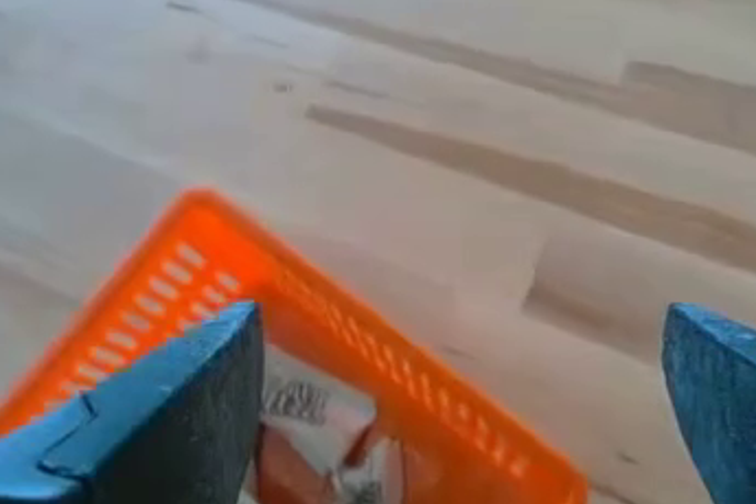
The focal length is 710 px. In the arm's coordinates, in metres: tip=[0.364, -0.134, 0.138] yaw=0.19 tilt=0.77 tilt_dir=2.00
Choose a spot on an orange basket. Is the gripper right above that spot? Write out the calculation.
Orange basket: at (494, 487)
Where the gripper would land: (529, 424)
Offset right in the picture ≈ -0.012 m
Offset up in the picture ≈ -0.020 m
Picture right, in the arm's axes = (cos(yaw), sin(yaw)) = (cos(0.19), sin(0.19)) = (0.982, 0.189)
Picture up, in the arm's axes = (-sin(yaw), cos(yaw)) = (-0.189, 0.982)
Move = offset right × picture right + offset up × picture up = -0.012 × (0.982, 0.189) + (-0.020) × (-0.189, 0.982) = (-0.008, -0.022) m
Target = tip + move = (0.364, -0.134) + (-0.008, -0.022) = (0.356, -0.156) m
Length of the move = √((-0.008)² + (-0.022)²) = 0.023 m
Lined up (within 0.02 m)? 0.023 ≥ 0.02, so no
